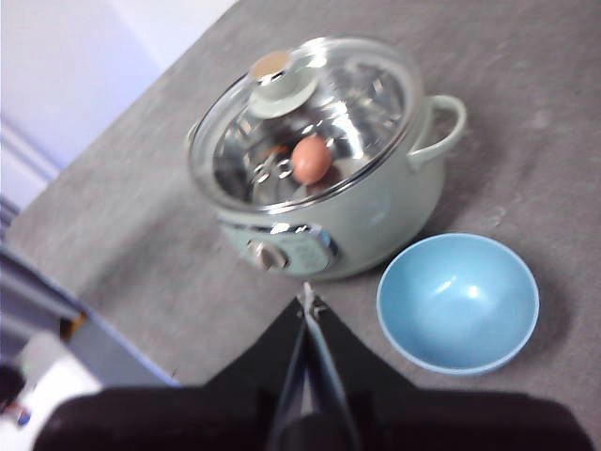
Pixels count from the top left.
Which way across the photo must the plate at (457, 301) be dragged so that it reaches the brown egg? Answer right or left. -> left
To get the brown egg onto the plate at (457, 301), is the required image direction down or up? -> down
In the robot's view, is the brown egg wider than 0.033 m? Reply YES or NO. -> YES
